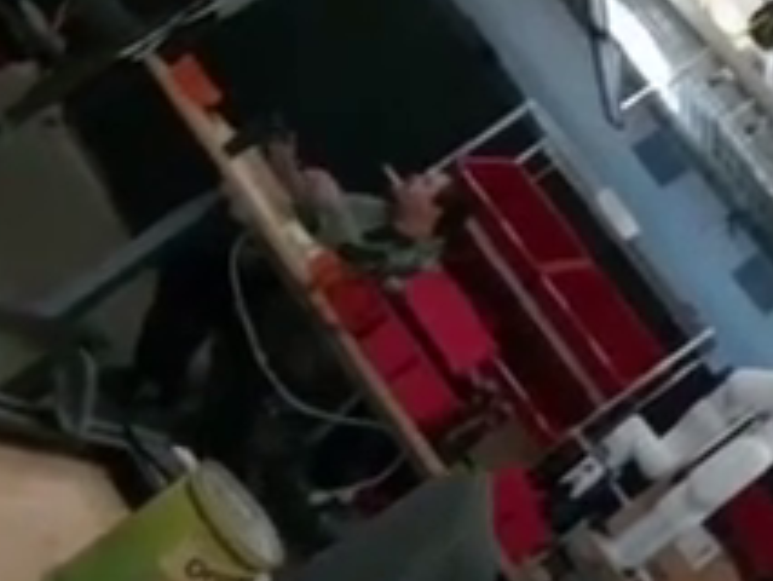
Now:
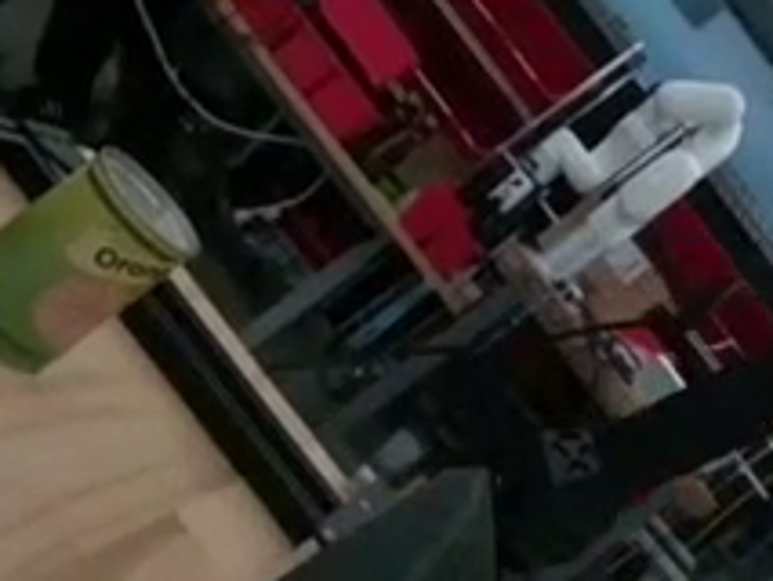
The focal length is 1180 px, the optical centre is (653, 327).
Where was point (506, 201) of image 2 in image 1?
[577, 486]
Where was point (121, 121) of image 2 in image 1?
[211, 402]
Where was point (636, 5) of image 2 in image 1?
[707, 292]
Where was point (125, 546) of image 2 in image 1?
out of view
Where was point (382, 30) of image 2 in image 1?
[463, 319]
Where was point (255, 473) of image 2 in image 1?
out of view
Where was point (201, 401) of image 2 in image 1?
out of view
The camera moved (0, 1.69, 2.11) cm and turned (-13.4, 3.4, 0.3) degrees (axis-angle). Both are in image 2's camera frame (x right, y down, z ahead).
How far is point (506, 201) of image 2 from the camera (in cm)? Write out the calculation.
Same point in image 1: (577, 486)
Lens distortion: small
Corrected for the turn = (577, 486) rotated by (13.4, -3.4, -0.3) degrees = (507, 209)
Parallax in y = 209 - 201 = 8 px, too small to triangulate
Estimated depth: about 319.9 cm
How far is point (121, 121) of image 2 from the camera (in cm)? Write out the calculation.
Same point in image 1: (211, 402)
Lens distortion: small
Corrected for the turn = (211, 402) rotated by (13.4, -3.4, -0.3) degrees = (122, 125)
Parallax in y = 125 - 121 = 4 px, too small to triangulate
Estimated depth: about 335.5 cm
